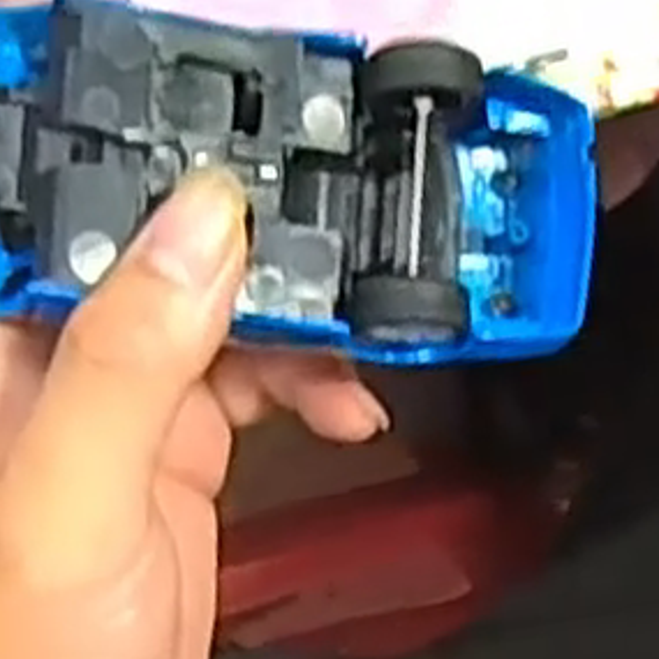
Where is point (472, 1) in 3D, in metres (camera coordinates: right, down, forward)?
(0.034, -0.077, 0.393)

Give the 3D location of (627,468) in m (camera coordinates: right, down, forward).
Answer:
(0.097, 0.046, 0.533)

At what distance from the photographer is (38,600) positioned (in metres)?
0.245

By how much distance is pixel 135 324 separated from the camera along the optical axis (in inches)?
9.68

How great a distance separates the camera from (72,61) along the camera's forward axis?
0.268 m

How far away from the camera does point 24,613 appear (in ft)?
0.812

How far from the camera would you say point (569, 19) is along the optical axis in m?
0.394

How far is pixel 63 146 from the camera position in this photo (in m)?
0.269

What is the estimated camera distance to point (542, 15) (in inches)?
15.49

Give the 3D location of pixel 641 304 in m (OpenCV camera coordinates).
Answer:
(0.103, -0.008, 0.544)

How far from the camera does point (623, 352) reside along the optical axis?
541 millimetres

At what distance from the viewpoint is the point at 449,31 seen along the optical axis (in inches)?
15.42
